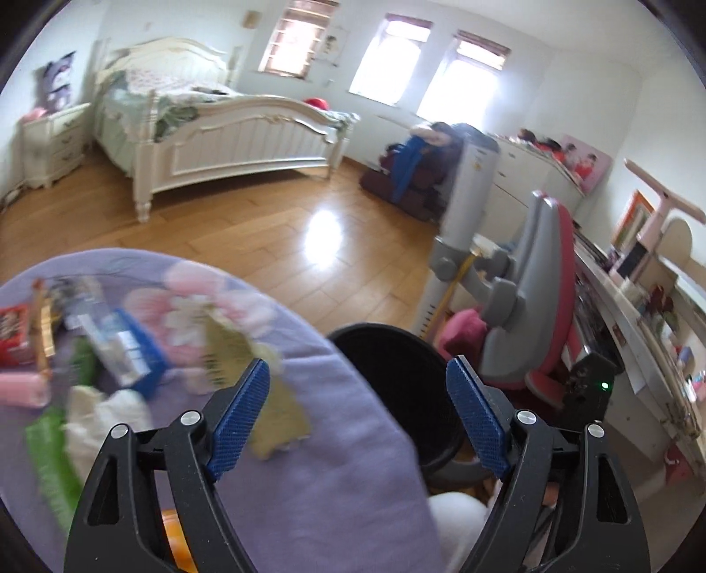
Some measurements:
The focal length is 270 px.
Operator: Checking: how far is the black round bin at (388, 353) from the purple flowered cloth at (344, 463)?
Robot: ~33.6 centimeters
Operator: Estimate how far pixel (204, 255) lies from the white bed at (221, 132) in the physical scene.
Robot: ~77.3 centimeters
Operator: Find the depth of the purple flowered cloth at (344, 463).
Robot: ~18.5 centimeters
Operator: depth of pixel (553, 303) relative to pixel (192, 268), how much more
Robot: ~9.0 centimeters
Operator: What's the depth of the black round bin at (388, 353) in this frame?
Robot: ~51.2 centimeters
Operator: The yellow wrapper at (281, 413) — depth?
Robot: ~18.4 centimeters
Operator: Work out how far pixel (384, 195) is from the camera's viewpoint.
Robot: ~252.2 centimeters
Operator: Can you see whether pixel (385, 224) or the white bed at (221, 132) is farther from the camera?
Robot: pixel (385, 224)
